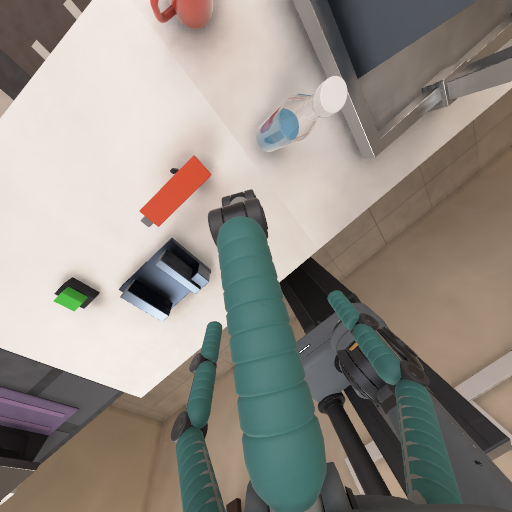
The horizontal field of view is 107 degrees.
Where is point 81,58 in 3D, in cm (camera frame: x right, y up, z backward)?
(-31.0, 35.1, -33.2)

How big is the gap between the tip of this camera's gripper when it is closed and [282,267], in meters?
0.425

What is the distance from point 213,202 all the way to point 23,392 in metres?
0.902

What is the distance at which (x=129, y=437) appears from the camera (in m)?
1.848

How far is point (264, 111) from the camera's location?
0.419 m

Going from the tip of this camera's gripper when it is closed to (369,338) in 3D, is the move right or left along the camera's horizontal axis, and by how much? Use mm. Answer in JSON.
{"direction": "right", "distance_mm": 71}

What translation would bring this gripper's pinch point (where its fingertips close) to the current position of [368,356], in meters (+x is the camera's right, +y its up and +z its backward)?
(0.067, -0.044, 0.048)

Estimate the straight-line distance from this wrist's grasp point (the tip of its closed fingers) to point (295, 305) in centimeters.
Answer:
80.0

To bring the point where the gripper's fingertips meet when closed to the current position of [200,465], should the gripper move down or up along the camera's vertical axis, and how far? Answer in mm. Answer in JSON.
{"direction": "down", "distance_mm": 79}

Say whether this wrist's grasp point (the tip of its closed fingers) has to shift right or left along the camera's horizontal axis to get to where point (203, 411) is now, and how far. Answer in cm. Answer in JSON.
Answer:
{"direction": "left", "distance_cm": 4.3}

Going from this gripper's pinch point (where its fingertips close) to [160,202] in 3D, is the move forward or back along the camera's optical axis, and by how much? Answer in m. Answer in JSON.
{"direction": "forward", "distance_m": 0.185}

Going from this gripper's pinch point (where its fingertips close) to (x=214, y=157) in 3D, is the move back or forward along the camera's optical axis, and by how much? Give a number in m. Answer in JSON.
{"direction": "forward", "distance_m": 0.260}

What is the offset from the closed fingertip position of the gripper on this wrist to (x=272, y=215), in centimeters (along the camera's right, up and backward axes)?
(3.7, 13.6, -34.4)

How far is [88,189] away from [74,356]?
20.18 inches

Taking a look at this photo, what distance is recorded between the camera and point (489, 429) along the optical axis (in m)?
0.374

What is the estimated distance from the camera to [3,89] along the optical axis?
0.917 meters

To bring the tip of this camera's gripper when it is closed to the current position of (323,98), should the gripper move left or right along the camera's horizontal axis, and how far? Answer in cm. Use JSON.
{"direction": "right", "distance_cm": 6.3}

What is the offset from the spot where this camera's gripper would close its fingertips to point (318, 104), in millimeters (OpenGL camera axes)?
(60, 190, -31)

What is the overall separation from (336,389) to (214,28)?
904 millimetres

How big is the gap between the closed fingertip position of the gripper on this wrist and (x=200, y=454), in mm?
116
